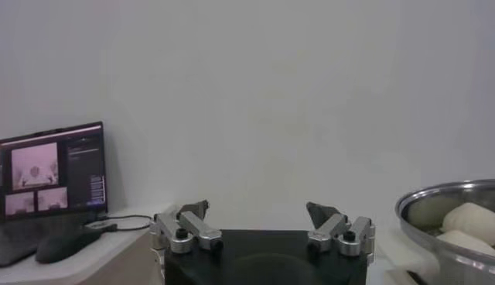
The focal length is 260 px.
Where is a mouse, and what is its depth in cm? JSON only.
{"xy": [59, 245], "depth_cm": 43.4}
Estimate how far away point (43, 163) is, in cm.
71.9
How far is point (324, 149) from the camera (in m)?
0.63
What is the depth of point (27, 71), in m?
0.76
